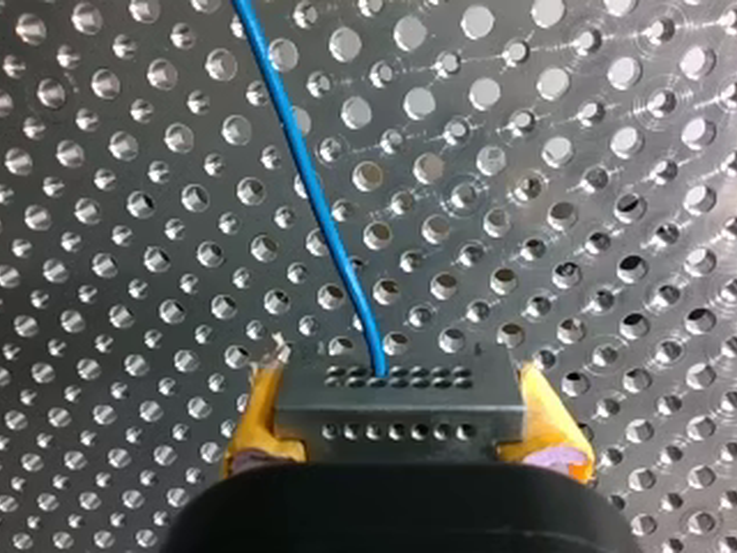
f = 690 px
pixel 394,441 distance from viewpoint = 4.5 inches
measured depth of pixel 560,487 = 3.2 inches
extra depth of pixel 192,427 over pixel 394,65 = 2.3 inches
